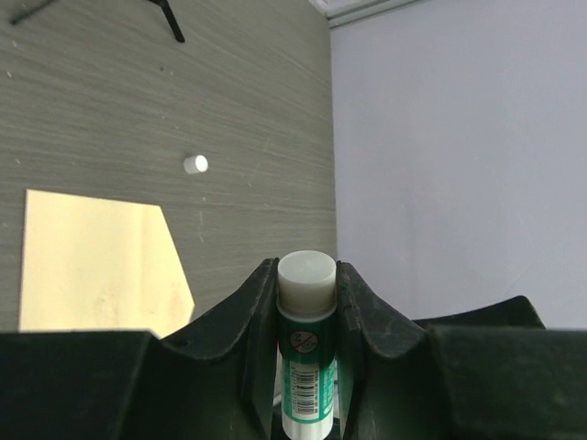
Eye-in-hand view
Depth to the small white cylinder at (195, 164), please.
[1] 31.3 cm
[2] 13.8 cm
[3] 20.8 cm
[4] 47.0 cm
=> [4]
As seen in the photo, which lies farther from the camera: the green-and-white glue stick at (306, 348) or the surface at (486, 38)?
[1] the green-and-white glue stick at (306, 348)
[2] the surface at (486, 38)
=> [2]
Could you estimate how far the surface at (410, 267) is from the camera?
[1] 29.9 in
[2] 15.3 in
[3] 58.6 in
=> [1]
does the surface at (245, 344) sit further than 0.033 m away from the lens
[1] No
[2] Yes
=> [2]
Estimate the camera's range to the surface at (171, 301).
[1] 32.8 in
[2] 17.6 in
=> [2]
